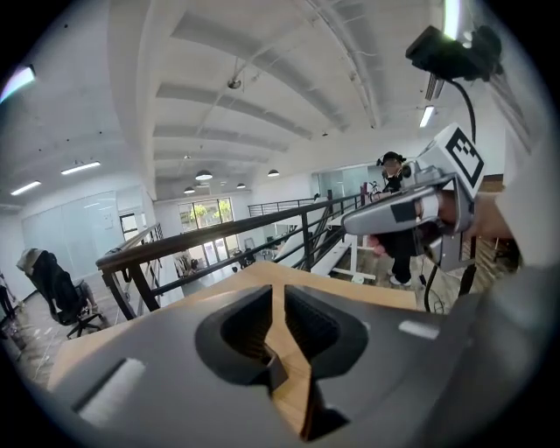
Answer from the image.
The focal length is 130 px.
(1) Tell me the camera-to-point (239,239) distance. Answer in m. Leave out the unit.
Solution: 7.23
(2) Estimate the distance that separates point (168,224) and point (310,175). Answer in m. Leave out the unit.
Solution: 6.44
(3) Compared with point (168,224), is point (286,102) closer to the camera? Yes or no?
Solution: yes
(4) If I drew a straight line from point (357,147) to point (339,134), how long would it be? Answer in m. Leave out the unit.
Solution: 0.84
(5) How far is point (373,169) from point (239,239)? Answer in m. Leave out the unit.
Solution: 7.44
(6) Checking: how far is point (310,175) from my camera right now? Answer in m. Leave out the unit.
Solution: 5.27
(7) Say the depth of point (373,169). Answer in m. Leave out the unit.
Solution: 4.62
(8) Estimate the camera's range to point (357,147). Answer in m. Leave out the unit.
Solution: 3.91
